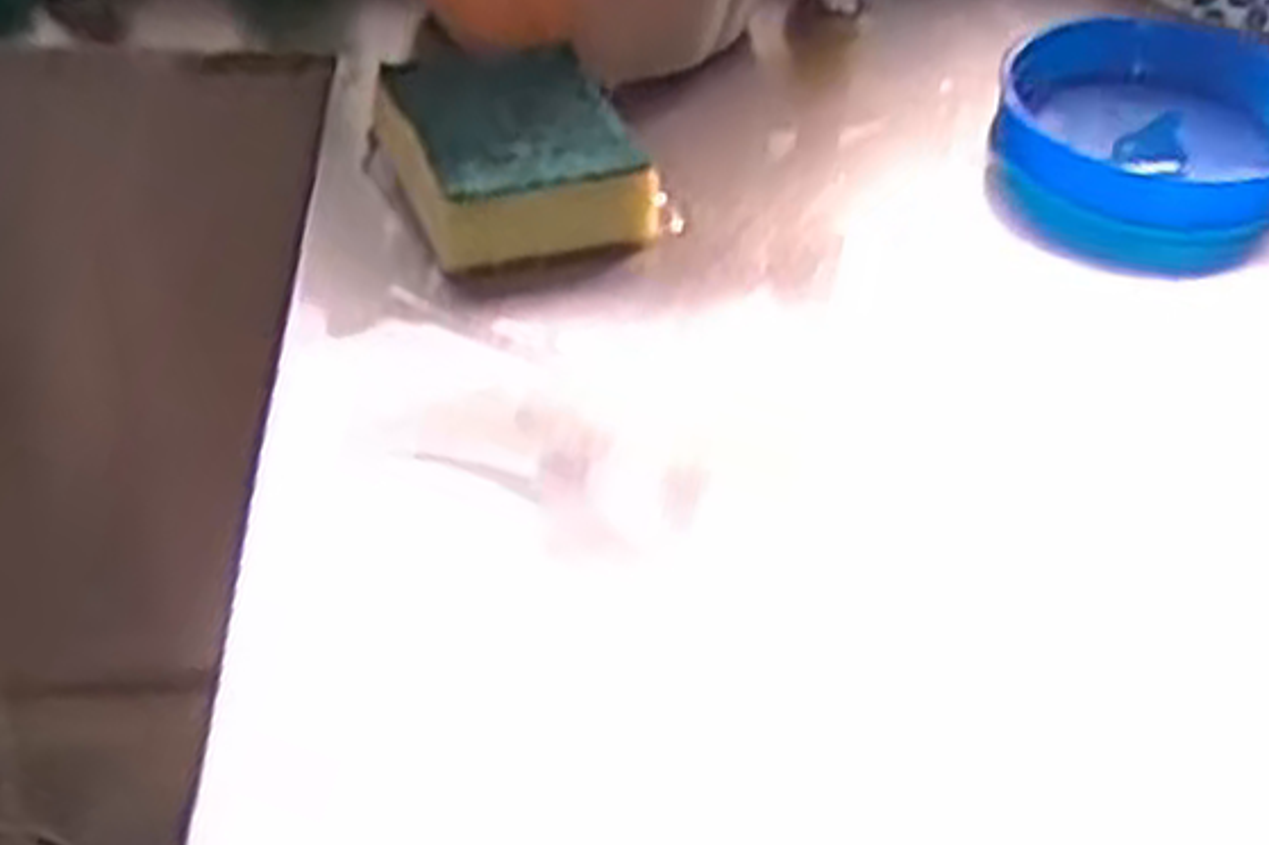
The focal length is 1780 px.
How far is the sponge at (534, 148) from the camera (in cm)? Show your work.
Edge pixels: (380, 160), (652, 162)
Physical size ≈ 9.5 cm
Size in the image = √((652 − 380)² + (162 − 160)²) = 272 px
Distance = focal length × physical size ÷ size in the image = 1780 × 9.5 ÷ 272 = 62.2 cm
